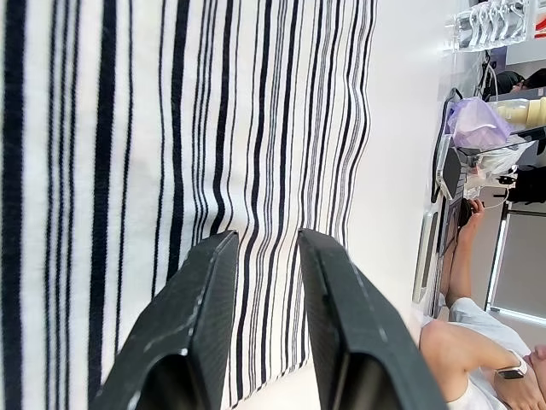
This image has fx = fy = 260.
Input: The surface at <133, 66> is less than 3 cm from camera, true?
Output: No
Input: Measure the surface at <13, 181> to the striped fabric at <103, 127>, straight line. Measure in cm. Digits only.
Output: 2.6
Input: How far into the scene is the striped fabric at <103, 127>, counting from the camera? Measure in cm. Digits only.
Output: 7.6
